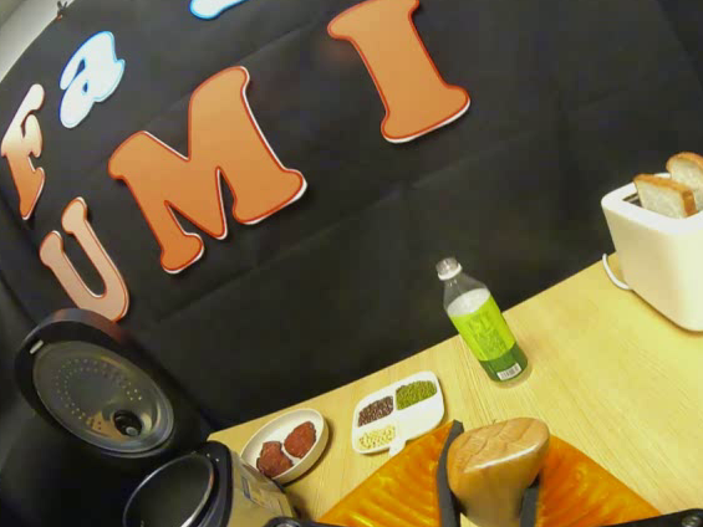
### At what distance from the camera does point (387,109) appear?
a) 22.5 cm b) 38.0 cm c) 64.4 cm
c) 64.4 cm

### Looking at this photo, is the green bottle at (485,325) or the toaster at (684,255) farther from where the picture was taken?
a) the toaster b) the green bottle
b) the green bottle

### 86 cm: is the divided dish at (396,410) farther than that from the camera?
a) No b) Yes
a) No

### i need the depth for the small plate at (286,445)
a) 42.1 cm b) 64.9 cm c) 27.3 cm
b) 64.9 cm

### From the camera's point of view, how much farther is point (633,300) than the wooden spoon at (498,470)?
a) 52.6 cm b) 37.5 cm
b) 37.5 cm

### Does the camera see point (604,420) at a greater distance than point (599,64)?
a) No b) Yes
a) No

### Range to point (283,24)?
a) 61.3 cm b) 29.8 cm
a) 61.3 cm

### Check whether the distance from the camera to point (209,95) is below 200 cm.
a) No b) Yes
b) Yes

